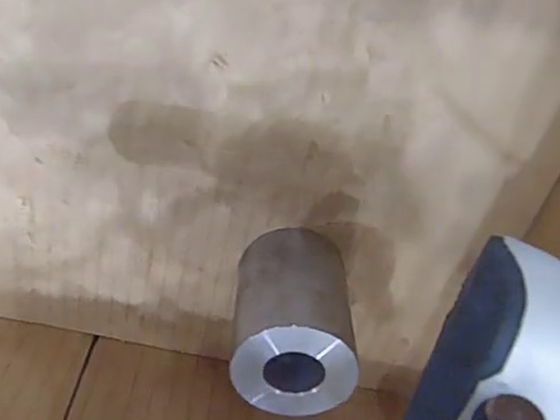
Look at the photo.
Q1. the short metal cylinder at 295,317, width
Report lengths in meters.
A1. About 0.037 m.

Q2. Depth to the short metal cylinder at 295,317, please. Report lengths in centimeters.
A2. The short metal cylinder at 295,317 sits about 16.9 cm away.

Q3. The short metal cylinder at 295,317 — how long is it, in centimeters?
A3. It measures roughly 6.3 cm.

